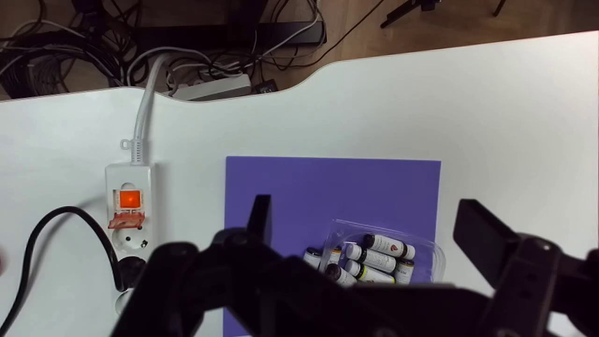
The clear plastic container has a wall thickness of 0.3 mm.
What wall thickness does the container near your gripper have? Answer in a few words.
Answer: 0.3 mm
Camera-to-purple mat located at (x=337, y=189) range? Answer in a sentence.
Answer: The camera sees the purple mat located at (x=337, y=189) at a depth of 19.5 inches.
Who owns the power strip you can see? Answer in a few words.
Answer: Can't tell from the photo.
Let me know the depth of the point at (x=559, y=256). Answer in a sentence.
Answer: In camera coordinates, the point at (x=559, y=256) has a depth of 4.4 inches.
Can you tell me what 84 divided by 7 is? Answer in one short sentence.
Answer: 84 divided by 7 is 12.
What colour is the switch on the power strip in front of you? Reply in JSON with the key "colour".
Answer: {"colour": "orange-red"}
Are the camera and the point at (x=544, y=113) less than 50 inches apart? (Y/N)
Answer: Y
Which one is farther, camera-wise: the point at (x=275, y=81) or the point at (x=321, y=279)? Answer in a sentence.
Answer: Of the point at (x=275, y=81) and the point at (x=321, y=279), the one with the larger depth is the point at (x=275, y=81).
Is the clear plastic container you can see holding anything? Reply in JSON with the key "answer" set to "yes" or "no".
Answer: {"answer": "yes"}
